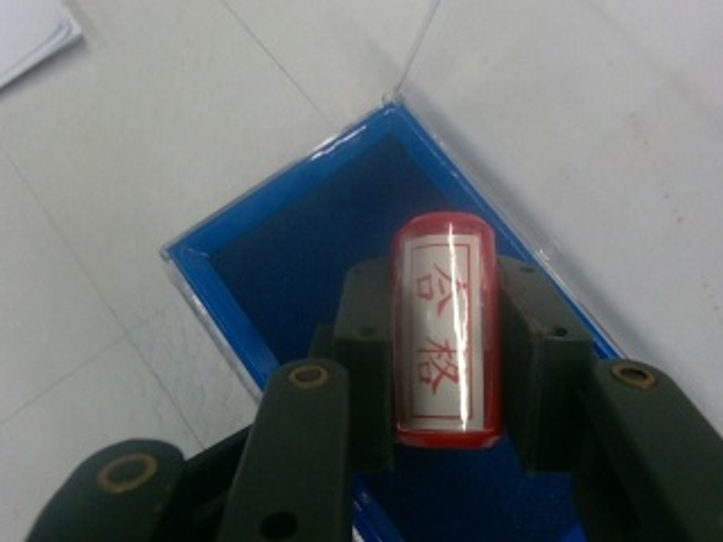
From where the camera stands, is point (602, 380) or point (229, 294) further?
point (229, 294)

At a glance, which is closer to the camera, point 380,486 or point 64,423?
point 380,486

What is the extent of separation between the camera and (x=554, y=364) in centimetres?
7.3

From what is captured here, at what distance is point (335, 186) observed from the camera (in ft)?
0.484

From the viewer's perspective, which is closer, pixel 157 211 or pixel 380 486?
pixel 380 486

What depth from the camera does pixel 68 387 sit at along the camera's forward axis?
0.151 metres

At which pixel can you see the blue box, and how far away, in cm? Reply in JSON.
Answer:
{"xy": [292, 242], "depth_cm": 14.3}

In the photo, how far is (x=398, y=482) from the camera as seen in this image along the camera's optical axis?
12.6 cm

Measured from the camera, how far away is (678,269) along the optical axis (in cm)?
15.2

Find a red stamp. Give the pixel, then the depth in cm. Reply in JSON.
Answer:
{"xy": [443, 328], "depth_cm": 8.7}

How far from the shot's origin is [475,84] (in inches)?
6.75

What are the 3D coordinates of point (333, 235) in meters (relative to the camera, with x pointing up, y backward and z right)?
(0.010, -0.144, -0.008)

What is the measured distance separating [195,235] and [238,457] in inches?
3.39

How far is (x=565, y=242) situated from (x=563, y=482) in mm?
73

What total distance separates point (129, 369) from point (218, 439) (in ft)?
0.113

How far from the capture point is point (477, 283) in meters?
0.089

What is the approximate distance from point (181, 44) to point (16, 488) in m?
0.151

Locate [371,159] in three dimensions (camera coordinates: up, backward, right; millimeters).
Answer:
(34, -150, 3)

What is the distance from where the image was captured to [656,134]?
164 millimetres
